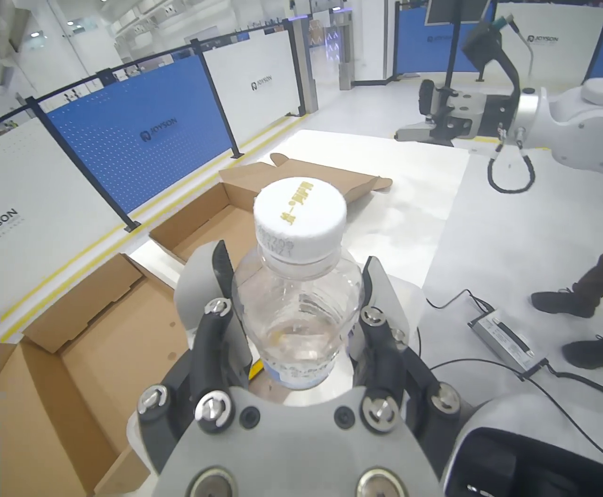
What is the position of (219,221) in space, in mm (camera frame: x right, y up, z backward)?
(-192, 92, -561)

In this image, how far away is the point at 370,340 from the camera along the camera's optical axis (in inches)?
3.31

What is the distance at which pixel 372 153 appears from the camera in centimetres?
67.9

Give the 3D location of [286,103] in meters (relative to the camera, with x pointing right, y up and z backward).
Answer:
(-0.150, 2.283, -3.263)

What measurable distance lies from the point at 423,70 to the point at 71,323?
5311 millimetres

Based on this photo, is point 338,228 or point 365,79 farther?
point 365,79

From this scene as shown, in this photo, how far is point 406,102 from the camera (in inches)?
123.94

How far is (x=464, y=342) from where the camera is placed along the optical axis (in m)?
0.95

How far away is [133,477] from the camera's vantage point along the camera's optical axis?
22.9 centimetres

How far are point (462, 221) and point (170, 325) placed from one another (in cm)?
166.7

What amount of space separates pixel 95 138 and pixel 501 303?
115.95 inches

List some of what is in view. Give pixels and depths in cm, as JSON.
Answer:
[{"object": "white cap", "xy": [300, 212], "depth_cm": 7.7}, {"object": "bottle", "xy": [296, 300], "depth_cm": 9.2}]

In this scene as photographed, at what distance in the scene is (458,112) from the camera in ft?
0.97

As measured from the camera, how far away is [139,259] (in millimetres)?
517

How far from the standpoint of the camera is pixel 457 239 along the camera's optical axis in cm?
131.2

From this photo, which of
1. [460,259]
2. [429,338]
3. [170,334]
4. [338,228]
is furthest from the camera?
[460,259]

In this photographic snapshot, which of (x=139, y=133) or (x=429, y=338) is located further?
(x=139, y=133)

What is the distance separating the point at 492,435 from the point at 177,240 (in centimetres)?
92.8
